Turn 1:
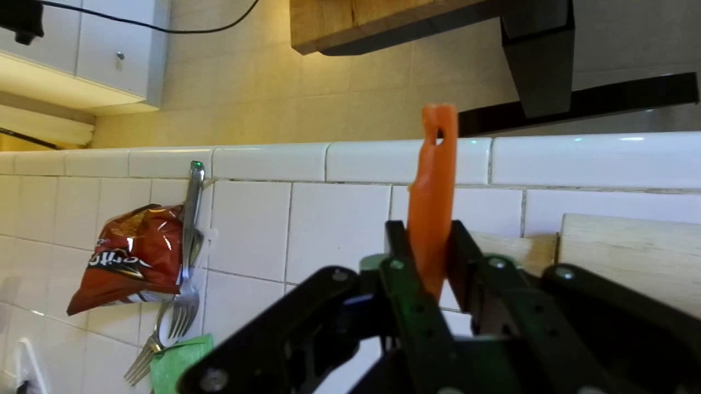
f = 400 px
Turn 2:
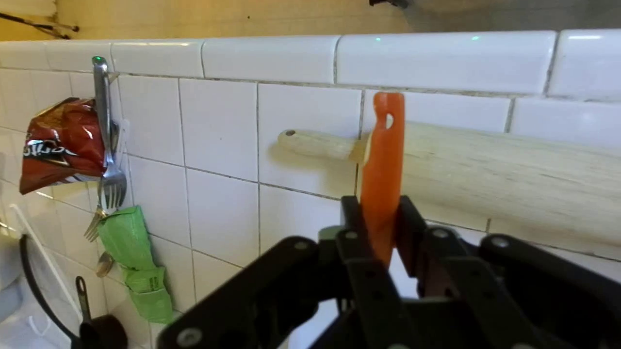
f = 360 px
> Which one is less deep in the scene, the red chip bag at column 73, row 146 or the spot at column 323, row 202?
the spot at column 323, row 202
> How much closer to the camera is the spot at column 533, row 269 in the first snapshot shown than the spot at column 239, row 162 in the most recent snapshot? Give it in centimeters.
10.4 cm
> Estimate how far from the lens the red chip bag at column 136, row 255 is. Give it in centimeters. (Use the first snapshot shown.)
46.5 cm
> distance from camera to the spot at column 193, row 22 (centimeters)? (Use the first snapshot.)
211.4 cm
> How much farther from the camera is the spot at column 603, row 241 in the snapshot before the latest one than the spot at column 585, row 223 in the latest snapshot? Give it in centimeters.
4.1 cm
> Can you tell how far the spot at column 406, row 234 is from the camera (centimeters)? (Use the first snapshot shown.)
15.3 cm
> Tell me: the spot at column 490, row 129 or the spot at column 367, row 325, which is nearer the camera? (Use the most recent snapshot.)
the spot at column 367, row 325
